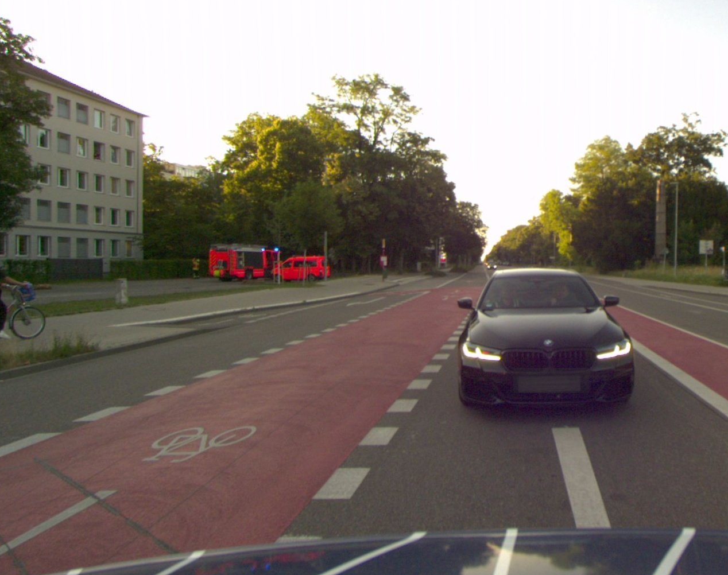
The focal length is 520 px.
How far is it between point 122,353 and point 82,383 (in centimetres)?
236

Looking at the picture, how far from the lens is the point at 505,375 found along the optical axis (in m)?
4.79

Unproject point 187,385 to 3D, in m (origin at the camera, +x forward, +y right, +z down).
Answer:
(8.73, -2.36, 1.41)

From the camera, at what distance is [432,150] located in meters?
58.1

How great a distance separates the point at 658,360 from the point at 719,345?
8.48 ft

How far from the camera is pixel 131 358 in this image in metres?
11.8

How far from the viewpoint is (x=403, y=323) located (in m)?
14.6

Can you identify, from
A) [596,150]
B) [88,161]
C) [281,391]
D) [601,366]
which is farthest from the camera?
[596,150]

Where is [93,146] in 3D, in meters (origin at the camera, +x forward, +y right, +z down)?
(60.16, -24.72, -13.97)

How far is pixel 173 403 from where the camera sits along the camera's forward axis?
759cm

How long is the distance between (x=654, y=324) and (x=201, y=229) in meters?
55.5

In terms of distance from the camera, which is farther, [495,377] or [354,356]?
[354,356]

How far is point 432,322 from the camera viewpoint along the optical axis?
14.5 meters

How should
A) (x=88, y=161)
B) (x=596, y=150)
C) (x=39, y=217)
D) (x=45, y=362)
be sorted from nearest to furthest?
(x=45, y=362) < (x=39, y=217) < (x=88, y=161) < (x=596, y=150)

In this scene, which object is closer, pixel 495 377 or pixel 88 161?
pixel 495 377

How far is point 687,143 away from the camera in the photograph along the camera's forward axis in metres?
56.6

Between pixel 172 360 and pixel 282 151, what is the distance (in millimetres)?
51684

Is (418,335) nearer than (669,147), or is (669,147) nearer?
(418,335)

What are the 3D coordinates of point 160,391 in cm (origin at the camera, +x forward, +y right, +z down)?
(837, -259, 142)

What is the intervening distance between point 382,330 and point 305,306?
9.66 meters

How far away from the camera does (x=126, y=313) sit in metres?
19.3

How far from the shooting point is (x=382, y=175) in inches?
2110

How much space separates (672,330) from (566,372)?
8.57m
